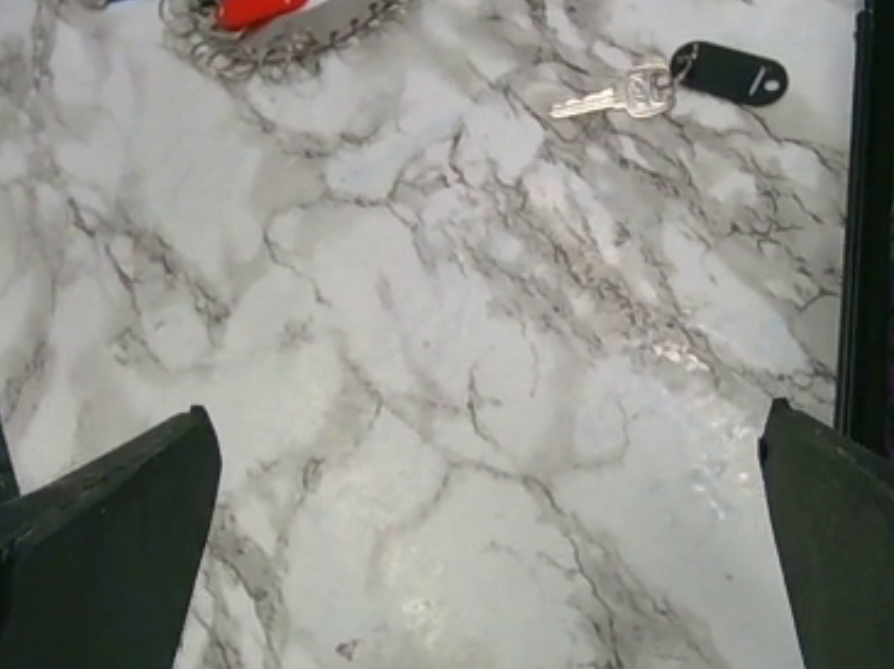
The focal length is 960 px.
Which way would a fan aimed from the plain silver key located at x=648, y=86 at the red key located at x=245, y=10 push the air, right or left as seen by the camera?
Answer:
Left
In the camera's view, should the gripper head left or right to get from the red key located at x=245, y=10 to the plain silver key located at x=648, y=86?
Answer:
Right
